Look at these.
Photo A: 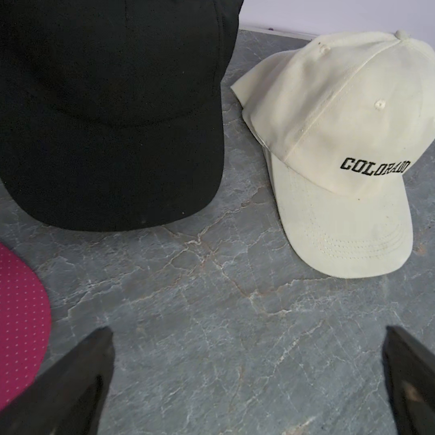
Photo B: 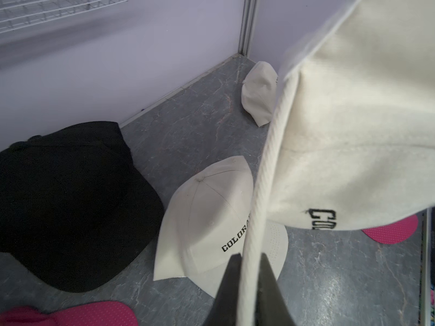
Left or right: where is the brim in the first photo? right
